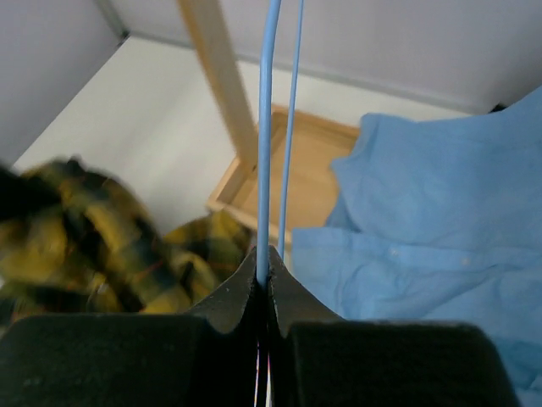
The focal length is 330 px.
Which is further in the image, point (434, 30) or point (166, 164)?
point (166, 164)

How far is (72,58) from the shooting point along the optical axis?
2.721 feet

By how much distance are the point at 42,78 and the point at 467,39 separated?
901 mm

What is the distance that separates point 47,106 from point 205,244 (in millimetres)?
647

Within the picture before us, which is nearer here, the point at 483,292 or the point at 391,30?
the point at 483,292

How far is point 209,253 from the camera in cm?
47.0

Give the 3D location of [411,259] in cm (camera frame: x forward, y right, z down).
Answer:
(44.7, 19.0, 7.1)

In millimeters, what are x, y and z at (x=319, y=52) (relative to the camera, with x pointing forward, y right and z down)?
(686, 101, -320)

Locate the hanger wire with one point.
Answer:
[267, 127]

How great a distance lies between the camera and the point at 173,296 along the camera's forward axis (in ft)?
1.242

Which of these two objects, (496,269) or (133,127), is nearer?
(496,269)

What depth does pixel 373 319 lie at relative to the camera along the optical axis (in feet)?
1.418

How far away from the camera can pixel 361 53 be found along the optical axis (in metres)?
0.645

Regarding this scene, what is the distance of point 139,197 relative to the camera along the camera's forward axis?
0.634m

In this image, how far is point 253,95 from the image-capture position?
0.715 meters

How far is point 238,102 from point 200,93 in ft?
1.059

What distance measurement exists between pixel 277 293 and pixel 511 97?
0.681m

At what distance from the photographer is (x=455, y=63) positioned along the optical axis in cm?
57.4
